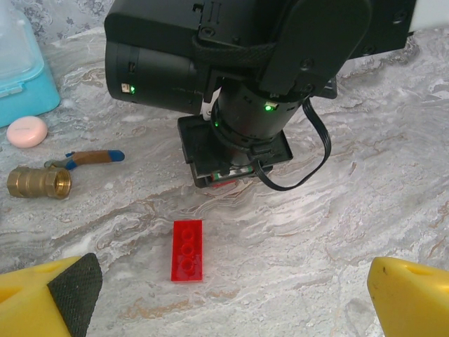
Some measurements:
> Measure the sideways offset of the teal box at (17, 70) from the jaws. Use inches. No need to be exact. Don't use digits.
left by eleven inches
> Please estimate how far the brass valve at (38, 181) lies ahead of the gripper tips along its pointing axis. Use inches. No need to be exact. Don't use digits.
eight inches
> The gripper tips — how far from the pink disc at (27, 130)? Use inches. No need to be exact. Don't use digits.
sixteen inches
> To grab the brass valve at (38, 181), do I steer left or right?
left
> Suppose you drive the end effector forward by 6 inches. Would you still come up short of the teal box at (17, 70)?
yes
